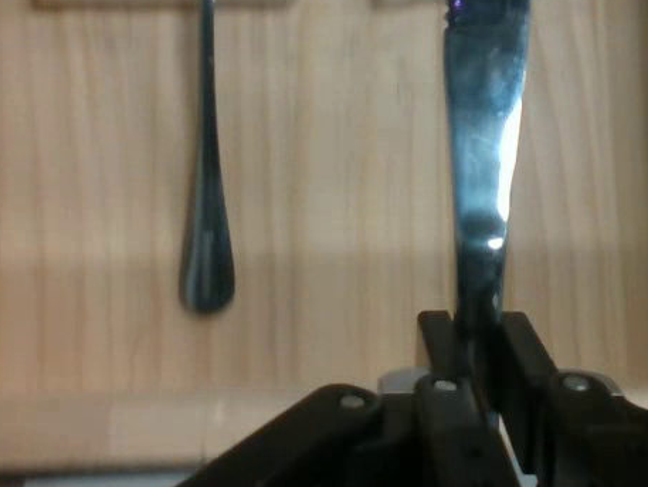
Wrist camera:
<question>distance from camera to the surface at (x=465, y=166)?</question>
<answer>about 16.6 centimetres</answer>
<question>Give me the range from the camera to the surface at (x=512, y=284).</question>
<answer>about 34.7 centimetres</answer>
<question>Distance from the surface at (x=199, y=296) to the surface at (x=322, y=362)?</question>
<answer>about 5.6 centimetres</answer>
<question>what's the real distance the surface at (x=583, y=365) to the surface at (x=465, y=166)</question>
<answer>about 20.4 centimetres</answer>
<question>distance from camera to the surface at (x=288, y=296)?</question>
<answer>about 34.7 centimetres</answer>
